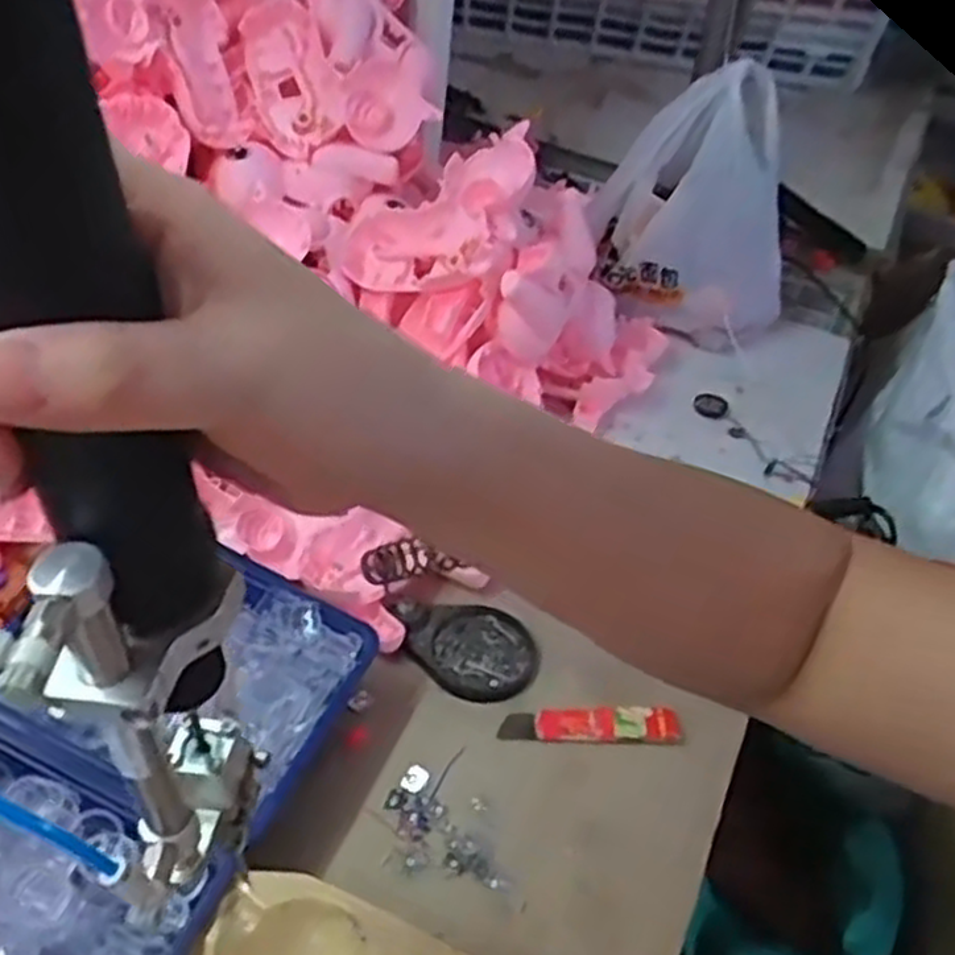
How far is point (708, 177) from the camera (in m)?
0.750
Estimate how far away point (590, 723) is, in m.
0.556
